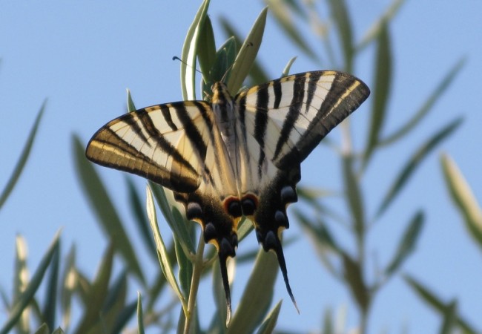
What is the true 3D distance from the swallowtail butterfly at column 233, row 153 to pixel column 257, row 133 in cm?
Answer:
approximately 0.9 centimetres
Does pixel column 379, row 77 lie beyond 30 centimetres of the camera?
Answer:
yes
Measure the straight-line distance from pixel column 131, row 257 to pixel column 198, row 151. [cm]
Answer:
approximately 4.9 centimetres
